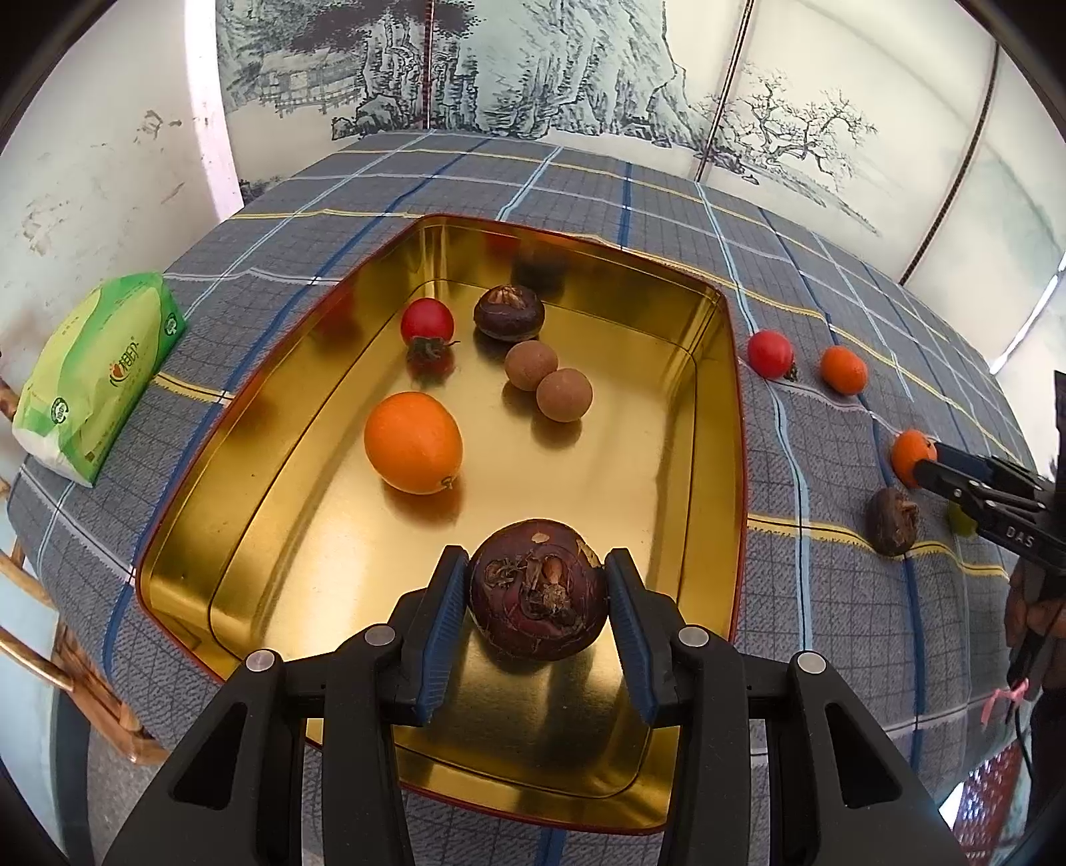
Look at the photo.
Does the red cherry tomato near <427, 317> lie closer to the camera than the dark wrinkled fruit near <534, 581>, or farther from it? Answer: farther
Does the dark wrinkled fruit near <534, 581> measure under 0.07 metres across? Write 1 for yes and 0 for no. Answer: 1
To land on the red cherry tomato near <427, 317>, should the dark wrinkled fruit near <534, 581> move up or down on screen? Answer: up
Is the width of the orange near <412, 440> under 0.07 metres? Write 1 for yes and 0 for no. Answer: 1
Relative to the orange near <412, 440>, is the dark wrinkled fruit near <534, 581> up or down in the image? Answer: down
